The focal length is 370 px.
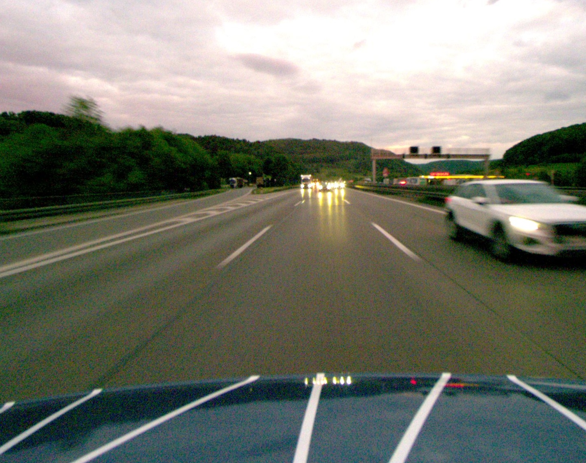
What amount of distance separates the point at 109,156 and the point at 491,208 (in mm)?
43651

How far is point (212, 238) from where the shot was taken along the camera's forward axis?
1213cm

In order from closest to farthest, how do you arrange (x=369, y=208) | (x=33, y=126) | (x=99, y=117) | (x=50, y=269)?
(x=50, y=269)
(x=369, y=208)
(x=33, y=126)
(x=99, y=117)

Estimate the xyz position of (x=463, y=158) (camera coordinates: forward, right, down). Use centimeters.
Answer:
(5932, 2878, -1217)

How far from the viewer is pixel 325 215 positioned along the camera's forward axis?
713 inches

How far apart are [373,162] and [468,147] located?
16.1m

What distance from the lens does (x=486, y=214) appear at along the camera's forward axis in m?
9.81

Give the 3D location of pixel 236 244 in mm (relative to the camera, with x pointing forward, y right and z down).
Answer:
(10723, -1549, 333)

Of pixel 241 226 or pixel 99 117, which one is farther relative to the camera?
pixel 99 117

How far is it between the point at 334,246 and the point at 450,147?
5675 centimetres

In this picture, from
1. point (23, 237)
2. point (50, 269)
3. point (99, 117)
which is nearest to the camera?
point (50, 269)

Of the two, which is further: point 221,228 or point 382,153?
point 382,153

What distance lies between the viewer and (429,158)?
59.3m

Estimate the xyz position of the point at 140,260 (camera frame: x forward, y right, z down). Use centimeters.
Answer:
(902, -345, 63)

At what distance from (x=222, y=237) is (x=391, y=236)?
542cm

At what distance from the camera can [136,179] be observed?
42226 mm

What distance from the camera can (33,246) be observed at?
11.9m

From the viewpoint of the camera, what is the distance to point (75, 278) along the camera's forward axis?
24.7 feet

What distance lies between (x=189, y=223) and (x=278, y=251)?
8.90m

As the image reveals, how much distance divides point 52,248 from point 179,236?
345 centimetres

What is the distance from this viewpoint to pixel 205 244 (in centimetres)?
1104

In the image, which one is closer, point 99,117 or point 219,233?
point 219,233

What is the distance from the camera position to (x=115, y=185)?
136ft
